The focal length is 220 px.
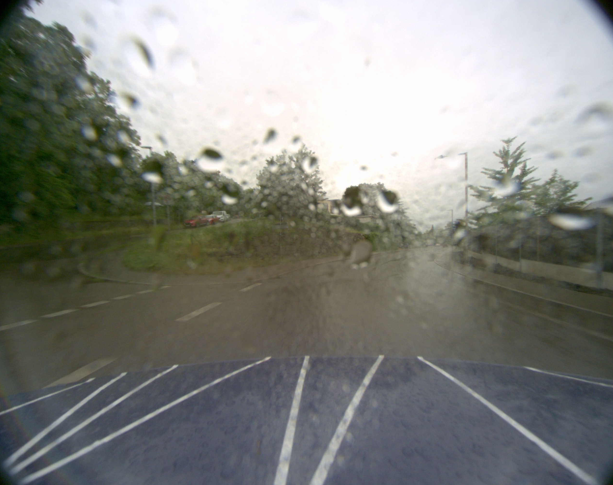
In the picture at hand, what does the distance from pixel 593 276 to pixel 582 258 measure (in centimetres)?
69

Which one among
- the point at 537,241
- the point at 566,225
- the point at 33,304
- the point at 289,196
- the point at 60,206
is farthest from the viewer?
the point at 289,196

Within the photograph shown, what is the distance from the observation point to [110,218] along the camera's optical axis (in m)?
22.7

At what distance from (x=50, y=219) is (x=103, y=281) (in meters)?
15.3

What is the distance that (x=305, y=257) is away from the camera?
19.6 m

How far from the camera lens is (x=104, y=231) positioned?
764 inches

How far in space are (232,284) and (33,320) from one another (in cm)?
513

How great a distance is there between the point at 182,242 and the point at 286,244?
7.74 m

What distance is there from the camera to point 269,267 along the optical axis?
1418 centimetres

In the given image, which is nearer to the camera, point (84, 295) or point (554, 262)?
point (84, 295)

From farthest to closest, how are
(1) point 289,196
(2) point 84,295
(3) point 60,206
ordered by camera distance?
(1) point 289,196 > (3) point 60,206 > (2) point 84,295

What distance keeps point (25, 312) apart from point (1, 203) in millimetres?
15719

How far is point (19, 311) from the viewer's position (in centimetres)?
503

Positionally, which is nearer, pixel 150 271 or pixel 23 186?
pixel 150 271

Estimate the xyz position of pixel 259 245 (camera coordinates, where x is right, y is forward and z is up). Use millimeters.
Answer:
(-3164, 14835, -204)

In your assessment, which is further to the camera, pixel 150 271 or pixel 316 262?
pixel 316 262

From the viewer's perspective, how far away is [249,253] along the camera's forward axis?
13818 millimetres

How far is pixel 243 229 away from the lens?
50.6ft

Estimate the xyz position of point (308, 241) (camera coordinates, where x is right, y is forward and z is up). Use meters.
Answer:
(0.22, 20.46, 0.08)

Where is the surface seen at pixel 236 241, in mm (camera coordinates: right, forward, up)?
(-4261, 13398, 38)

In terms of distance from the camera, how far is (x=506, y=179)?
1750 centimetres

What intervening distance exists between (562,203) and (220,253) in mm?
16154

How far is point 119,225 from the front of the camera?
867 inches
